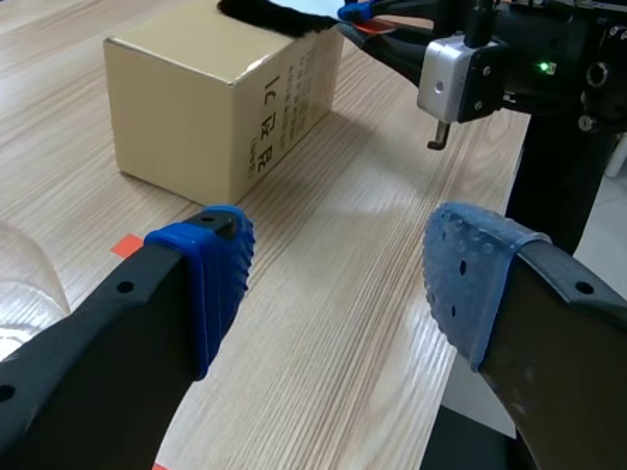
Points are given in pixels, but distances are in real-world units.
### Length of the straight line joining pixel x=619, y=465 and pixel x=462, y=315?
48 millimetres

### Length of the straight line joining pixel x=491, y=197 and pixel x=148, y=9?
428 millimetres

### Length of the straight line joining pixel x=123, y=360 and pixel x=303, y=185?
309 millimetres

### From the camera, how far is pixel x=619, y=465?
87 millimetres

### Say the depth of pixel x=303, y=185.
395 millimetres

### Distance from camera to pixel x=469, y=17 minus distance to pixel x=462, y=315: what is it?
161 millimetres

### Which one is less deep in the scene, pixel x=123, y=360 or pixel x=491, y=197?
pixel x=123, y=360

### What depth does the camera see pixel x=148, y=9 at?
595 millimetres

